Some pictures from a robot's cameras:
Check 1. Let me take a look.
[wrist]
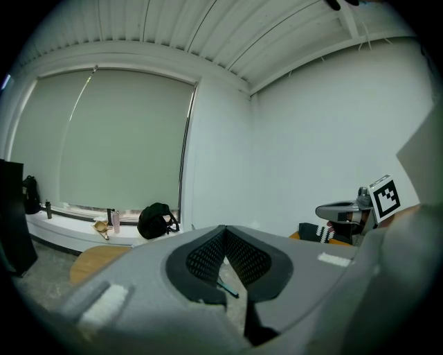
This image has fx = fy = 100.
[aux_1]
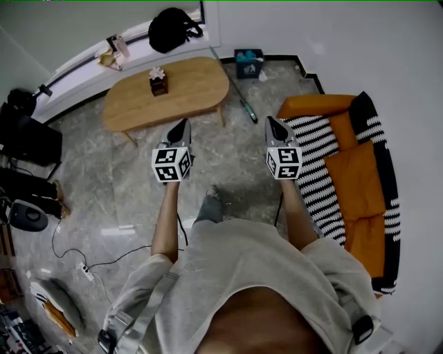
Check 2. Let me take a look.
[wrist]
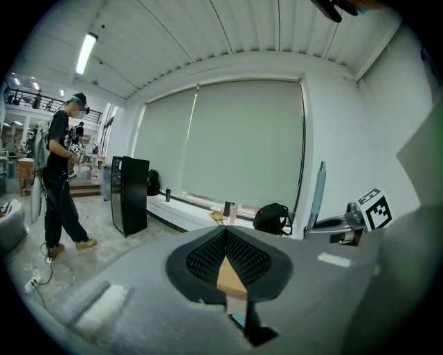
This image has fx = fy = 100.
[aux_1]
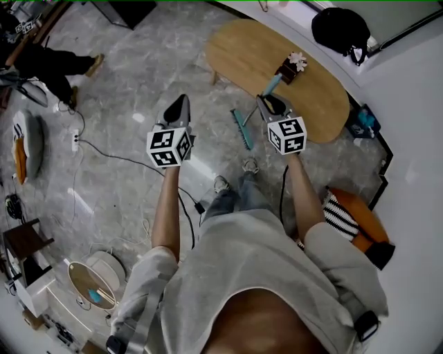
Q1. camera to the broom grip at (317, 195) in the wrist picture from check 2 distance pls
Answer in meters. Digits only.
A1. 0.18

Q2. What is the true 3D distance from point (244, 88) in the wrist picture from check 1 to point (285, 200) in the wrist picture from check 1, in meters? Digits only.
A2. 1.93

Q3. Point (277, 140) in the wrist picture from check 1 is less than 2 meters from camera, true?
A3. Yep.

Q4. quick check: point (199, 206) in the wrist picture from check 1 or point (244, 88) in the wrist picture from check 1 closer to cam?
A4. point (199, 206) in the wrist picture from check 1

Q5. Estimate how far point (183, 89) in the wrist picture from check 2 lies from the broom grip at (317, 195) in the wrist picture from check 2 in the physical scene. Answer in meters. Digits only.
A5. 2.47

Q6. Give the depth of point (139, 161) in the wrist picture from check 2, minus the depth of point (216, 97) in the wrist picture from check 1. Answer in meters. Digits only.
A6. -0.21

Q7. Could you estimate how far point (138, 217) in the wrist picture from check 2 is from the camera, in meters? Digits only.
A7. 1.18

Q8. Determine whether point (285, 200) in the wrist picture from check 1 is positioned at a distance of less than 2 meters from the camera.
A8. Yep.

